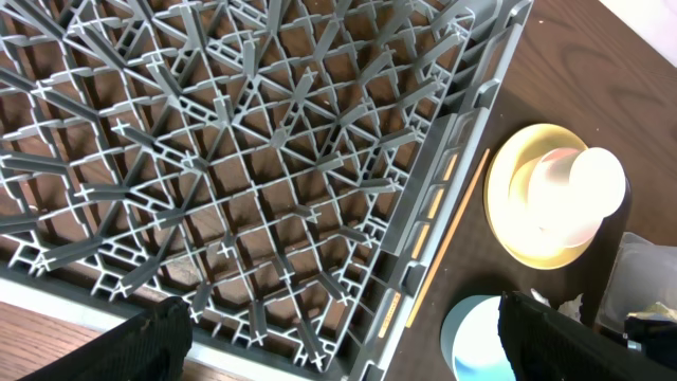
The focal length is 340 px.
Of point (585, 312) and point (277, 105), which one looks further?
point (585, 312)

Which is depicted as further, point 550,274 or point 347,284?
point 550,274

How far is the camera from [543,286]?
1.491 feet

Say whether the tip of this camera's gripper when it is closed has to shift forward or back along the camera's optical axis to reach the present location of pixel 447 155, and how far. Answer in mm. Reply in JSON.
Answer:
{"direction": "forward", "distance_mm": 246}

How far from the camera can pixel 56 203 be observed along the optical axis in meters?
0.312

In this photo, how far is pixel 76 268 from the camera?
31.3 centimetres

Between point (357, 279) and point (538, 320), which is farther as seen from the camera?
point (357, 279)

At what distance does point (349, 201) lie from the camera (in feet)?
1.254

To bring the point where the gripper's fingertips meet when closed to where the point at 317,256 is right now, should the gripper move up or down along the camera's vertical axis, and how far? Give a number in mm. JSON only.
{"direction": "down", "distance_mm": 37}

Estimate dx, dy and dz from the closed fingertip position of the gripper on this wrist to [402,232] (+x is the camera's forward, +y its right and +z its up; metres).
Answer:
(0.268, 0.066, -0.010)

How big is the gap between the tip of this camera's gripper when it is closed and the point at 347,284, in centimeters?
28.7

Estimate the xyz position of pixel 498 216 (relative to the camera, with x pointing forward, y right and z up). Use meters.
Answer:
(0.429, 0.197, -0.032)

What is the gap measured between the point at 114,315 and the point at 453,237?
36.4cm

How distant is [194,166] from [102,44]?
0.121 meters

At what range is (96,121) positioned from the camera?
318 mm

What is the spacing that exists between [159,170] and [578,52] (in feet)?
1.832

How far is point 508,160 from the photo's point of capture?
0.433 meters

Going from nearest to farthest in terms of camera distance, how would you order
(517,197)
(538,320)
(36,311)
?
(538,320), (36,311), (517,197)

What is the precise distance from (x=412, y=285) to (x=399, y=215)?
0.312ft

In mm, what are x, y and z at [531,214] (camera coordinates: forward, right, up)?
(414, 231, -28)

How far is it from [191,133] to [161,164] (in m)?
0.042

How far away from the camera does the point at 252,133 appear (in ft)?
1.150

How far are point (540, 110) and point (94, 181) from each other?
528 millimetres

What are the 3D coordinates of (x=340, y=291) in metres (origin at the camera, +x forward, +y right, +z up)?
(0.346, -0.001, -0.101)

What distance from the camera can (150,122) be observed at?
0.334m

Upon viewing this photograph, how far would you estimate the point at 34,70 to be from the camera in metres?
0.312

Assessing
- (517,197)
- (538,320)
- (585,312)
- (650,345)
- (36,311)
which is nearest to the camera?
(538,320)
